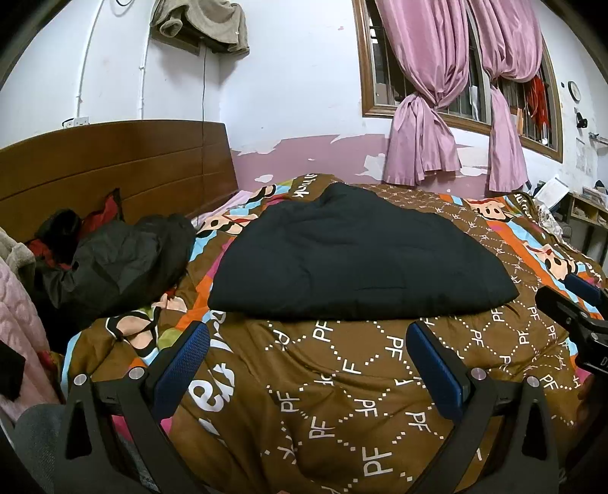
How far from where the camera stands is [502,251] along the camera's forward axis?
0.473 metres

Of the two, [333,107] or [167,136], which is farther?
[333,107]

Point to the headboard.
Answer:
(114, 163)

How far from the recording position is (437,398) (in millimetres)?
69

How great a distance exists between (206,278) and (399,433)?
0.507 metres

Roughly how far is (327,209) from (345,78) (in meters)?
1.246

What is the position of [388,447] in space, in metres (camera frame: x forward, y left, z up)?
(0.159, -0.081, -0.187)

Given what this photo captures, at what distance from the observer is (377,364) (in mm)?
283

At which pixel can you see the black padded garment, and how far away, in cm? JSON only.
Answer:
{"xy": [353, 258], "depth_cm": 30.6}

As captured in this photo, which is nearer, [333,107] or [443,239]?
[443,239]

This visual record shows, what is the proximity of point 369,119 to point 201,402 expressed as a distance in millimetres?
1482

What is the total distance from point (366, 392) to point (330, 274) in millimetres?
166

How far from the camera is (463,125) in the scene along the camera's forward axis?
1.054 m

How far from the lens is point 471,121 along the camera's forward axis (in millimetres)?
1024

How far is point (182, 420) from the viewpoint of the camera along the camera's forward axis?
0.188 metres

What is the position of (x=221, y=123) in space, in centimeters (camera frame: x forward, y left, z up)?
(120.9, 52.5, 82.9)

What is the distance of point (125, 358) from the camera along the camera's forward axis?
0.240 m

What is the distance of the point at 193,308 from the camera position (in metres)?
0.440

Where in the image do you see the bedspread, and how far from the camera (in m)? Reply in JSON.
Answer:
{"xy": [342, 399], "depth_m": 0.240}

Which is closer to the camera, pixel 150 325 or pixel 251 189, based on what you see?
pixel 150 325
